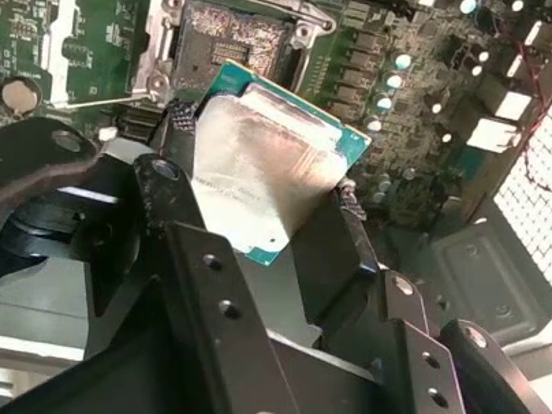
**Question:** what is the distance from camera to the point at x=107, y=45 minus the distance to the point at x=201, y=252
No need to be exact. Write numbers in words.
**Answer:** twenty-one centimetres

